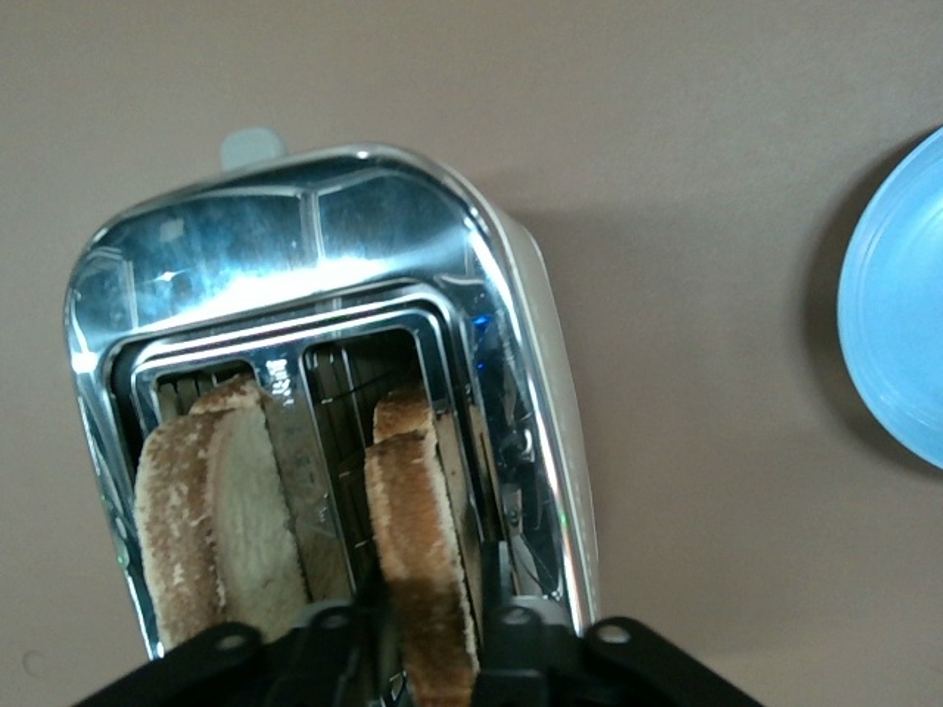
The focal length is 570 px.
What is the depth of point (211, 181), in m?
0.172
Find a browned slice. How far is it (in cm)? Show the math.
Position in the image: (419, 558)
Opposite edges: (379, 557), (457, 542)
Size in the image = sqrt((457 - 379)^2 + (557 - 542)^2) = 79 px
Physical size ≈ 1.9 cm
Distance = focal length * physical size / size in the image = 570 * 1.9 / 79 = 13.7 cm
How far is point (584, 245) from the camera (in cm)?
32.9
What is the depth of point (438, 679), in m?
0.139
